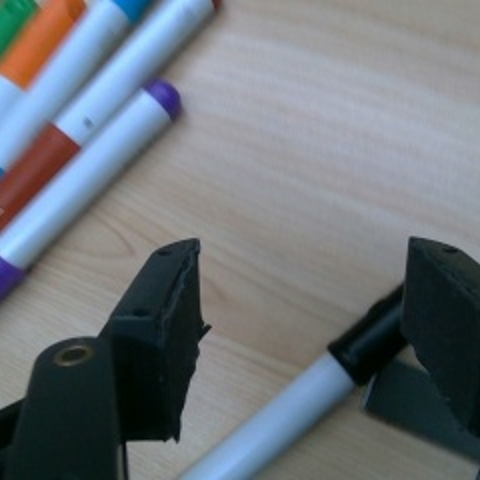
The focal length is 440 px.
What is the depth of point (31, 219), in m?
0.159
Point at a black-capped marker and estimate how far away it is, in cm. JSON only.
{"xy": [313, 393], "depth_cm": 14.4}
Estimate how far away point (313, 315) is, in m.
0.158
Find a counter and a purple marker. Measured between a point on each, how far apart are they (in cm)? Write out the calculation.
Counter: pixel (403, 131), depth: about 17.0 cm
Purple marker: pixel (45, 223), depth: about 15.9 cm
Offset in the image plane: about 14.0 cm
Depth offset = 17.0 - 15.9 = 1.1 cm
Straight-line distance = sqrt(offset in the image plane^2 + depth offset^2) = sqrt(14.0^2 + 1.1^2) = 14.0 cm
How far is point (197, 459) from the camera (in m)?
0.151
